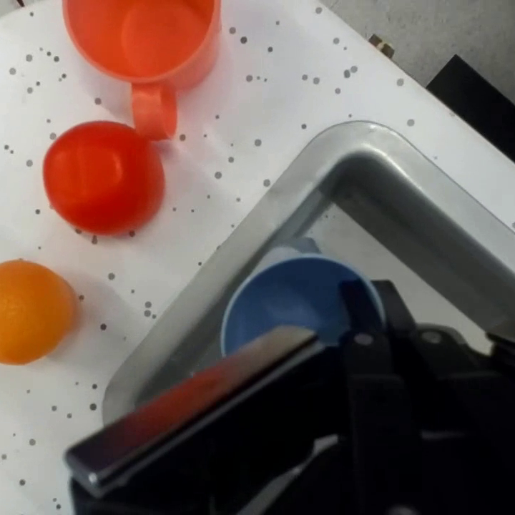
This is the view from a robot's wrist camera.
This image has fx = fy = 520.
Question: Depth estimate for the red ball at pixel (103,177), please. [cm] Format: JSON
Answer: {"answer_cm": 19.6}

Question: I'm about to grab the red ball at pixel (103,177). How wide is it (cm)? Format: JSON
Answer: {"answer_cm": 4.5}

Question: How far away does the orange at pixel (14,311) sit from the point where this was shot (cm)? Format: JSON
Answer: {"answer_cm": 20.2}

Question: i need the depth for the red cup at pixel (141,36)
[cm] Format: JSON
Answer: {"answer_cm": 22.4}

